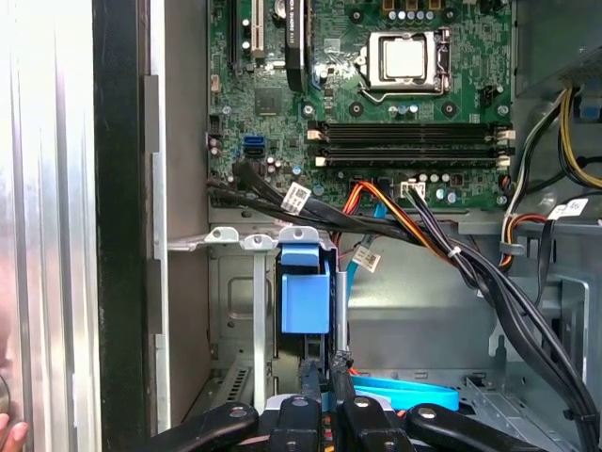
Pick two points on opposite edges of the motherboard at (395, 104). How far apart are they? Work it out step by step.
Physical size ≈ 24.4 cm
Opposite edges: (210, 104), (510, 104)
Size in pixels = 510 − 210 = 300 px
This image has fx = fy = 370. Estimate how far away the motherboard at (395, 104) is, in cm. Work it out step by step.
Distance = focal length × physical size ÷ size in pixels = 370 × 24.4 ÷ 300 = 30.1 cm
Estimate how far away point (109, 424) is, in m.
0.15
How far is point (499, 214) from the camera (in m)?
0.31
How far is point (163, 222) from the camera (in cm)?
15.6
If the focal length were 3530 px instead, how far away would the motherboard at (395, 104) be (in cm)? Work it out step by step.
Distance = focal length × physical size ÷ size in pixels = 3530 × 24.4 ÷ 300 = 287.1 cm
